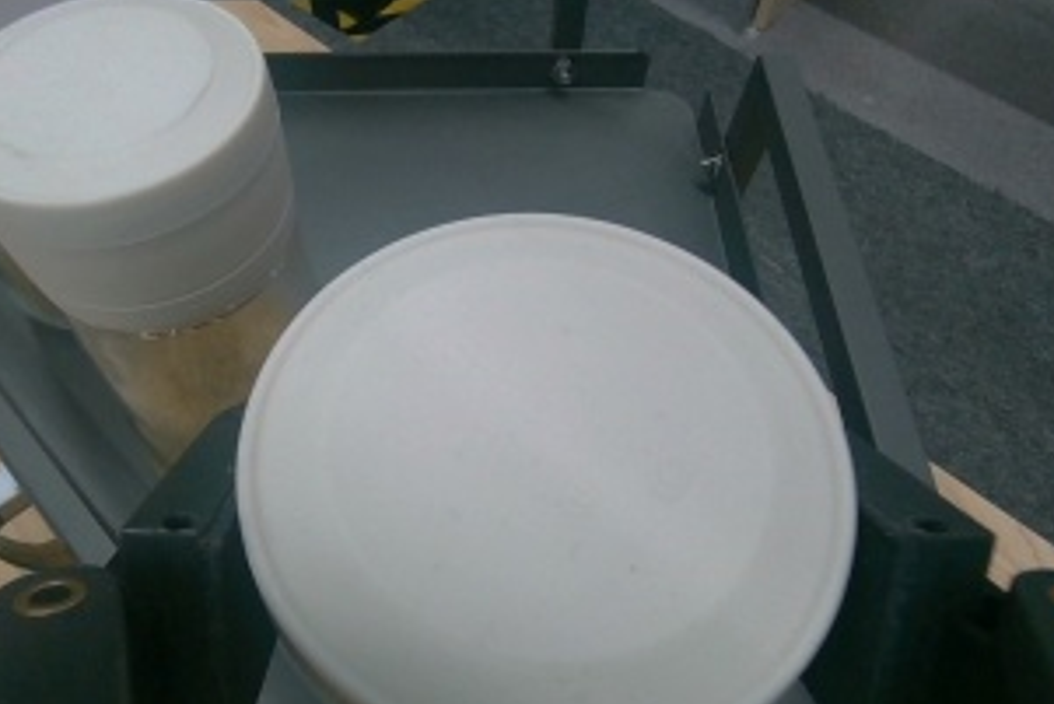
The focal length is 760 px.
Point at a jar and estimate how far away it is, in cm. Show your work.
Pixel: (106, 113)
Opposite edges: (35, 283), (276, 102)
Apparent span = sqrt((276 - 35)**2 + (283 - 102)**2) = 301 px
Physical span ~ 5.3 cm
Depth = focal length * physical span / apparent span = 760 * 5.3 / 301 = 13.4 cm
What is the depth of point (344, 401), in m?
0.070
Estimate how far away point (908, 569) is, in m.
0.066
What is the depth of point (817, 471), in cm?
6.5
